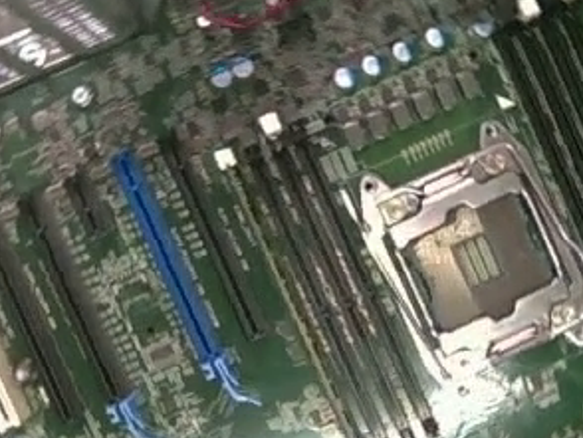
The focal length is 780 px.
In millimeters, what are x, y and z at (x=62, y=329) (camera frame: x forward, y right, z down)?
(330, -95, 46)

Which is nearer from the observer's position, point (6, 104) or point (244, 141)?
point (244, 141)

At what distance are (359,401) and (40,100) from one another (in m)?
0.182

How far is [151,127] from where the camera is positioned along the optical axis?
1.072 feet

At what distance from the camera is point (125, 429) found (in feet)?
1.084

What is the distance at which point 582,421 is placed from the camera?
33.2cm

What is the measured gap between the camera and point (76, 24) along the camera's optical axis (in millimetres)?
276

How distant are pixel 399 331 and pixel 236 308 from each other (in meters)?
0.069

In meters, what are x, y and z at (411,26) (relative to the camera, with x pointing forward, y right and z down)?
(0.325, 0.051, -0.081)

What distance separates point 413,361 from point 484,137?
0.326ft

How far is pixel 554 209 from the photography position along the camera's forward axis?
32.5 cm

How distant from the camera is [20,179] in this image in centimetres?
32.7

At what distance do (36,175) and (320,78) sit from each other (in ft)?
0.408

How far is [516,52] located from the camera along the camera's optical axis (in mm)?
321

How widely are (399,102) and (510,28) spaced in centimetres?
5.6

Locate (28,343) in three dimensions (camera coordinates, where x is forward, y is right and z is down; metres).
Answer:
(0.319, -0.105, 0.050)

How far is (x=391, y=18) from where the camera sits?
0.324 meters

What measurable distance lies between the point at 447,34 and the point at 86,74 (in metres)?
0.152

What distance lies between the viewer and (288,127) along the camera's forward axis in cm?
31.5

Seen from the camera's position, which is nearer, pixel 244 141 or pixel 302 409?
pixel 244 141
